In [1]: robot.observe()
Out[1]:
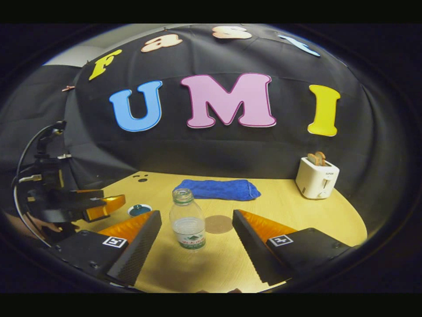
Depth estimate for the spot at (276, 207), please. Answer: 41.8 cm
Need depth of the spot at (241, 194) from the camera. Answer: 52.7 cm
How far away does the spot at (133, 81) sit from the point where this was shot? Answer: 47.1 cm
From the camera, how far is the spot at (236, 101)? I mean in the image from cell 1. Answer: 49.6 cm
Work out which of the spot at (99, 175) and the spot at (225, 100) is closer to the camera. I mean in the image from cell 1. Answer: The spot at (225, 100)
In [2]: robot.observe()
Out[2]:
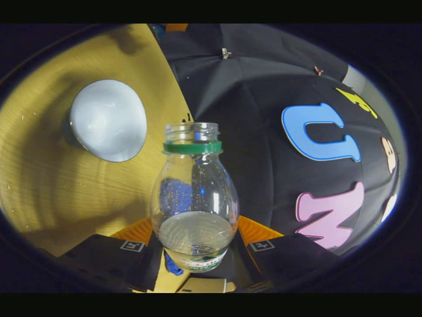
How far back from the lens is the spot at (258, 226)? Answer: 10.1 cm
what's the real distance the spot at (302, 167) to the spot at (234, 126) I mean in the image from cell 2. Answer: 31.6 cm
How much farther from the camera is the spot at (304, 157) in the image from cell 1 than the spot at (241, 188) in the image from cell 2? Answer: 14.0 cm
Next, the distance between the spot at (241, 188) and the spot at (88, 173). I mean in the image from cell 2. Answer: 40.8 cm
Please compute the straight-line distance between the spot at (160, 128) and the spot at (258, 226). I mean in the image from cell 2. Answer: 26.4 cm
